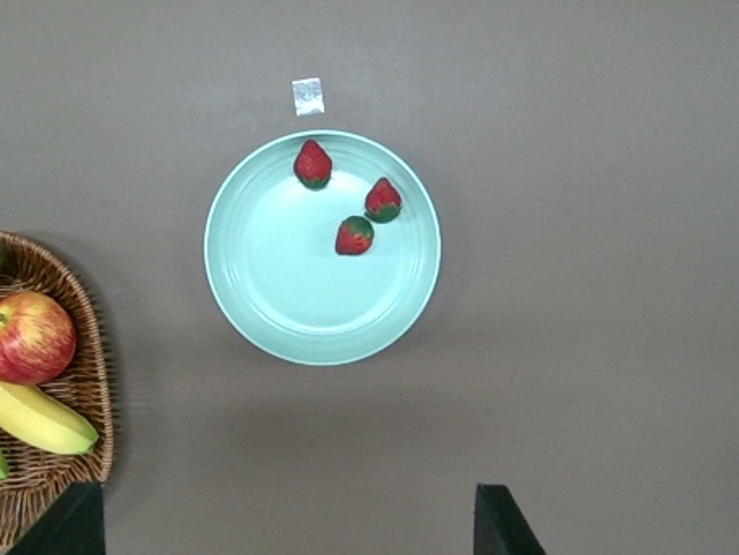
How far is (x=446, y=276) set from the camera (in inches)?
21.93

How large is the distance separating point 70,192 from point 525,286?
1.330 feet

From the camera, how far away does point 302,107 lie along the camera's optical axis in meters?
0.530

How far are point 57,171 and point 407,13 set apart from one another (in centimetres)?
32.8

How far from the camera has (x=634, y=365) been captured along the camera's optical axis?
57.7cm

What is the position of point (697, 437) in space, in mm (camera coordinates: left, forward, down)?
(-297, 590, 145)

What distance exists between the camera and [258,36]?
0.520 meters

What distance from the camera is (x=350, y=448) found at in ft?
1.869

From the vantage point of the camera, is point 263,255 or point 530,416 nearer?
point 263,255

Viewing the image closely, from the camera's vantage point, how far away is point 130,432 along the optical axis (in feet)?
1.820

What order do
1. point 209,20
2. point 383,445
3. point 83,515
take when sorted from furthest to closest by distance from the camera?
point 383,445 > point 209,20 > point 83,515

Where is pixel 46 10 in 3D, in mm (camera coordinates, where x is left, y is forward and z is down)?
(273, 505, -225)

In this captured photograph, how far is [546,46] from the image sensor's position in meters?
0.537

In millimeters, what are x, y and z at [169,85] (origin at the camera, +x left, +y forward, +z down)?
(171, 520, -164)

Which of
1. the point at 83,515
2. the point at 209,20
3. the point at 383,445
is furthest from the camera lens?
the point at 383,445

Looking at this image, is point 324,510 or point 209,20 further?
point 324,510

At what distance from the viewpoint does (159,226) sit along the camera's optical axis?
0.534 m

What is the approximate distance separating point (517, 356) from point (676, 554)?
0.243 meters

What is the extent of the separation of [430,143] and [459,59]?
0.075m

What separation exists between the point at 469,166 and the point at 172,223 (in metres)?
0.261

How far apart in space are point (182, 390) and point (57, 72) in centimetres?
29.5

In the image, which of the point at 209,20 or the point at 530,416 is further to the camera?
the point at 530,416

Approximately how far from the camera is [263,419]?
562 millimetres
